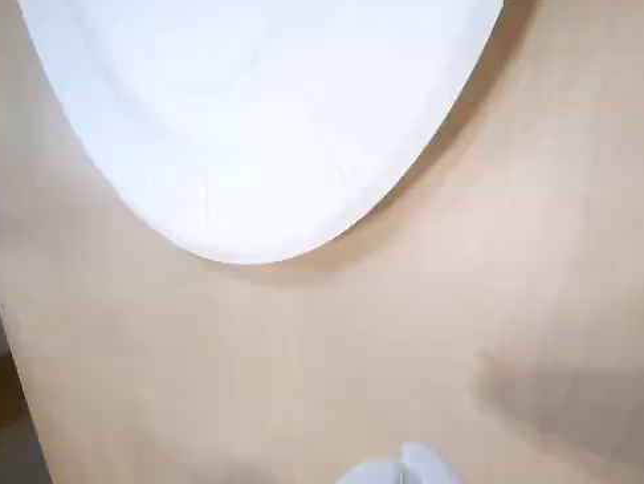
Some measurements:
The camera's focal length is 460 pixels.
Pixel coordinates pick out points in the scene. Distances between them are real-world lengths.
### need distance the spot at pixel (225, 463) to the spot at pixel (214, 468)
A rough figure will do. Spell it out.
One centimetre

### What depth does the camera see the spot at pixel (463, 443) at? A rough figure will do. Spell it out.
Eleven centimetres

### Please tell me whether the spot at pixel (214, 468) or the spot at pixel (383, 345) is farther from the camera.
The spot at pixel (214, 468)

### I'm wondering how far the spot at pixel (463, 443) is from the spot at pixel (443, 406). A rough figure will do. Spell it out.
One centimetre

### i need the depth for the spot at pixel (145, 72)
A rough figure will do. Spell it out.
Fourteen centimetres

